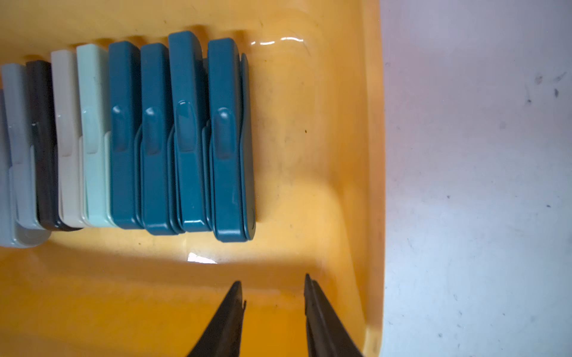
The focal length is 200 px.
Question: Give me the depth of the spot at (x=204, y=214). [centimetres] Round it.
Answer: 15 cm

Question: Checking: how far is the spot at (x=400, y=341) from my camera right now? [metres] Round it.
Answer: 0.16 m

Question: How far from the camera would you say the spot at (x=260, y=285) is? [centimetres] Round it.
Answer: 18 cm

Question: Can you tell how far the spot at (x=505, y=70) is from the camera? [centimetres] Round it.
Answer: 14 cm

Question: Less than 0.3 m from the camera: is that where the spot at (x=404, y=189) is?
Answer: Yep

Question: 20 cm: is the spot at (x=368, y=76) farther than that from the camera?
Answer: Nope

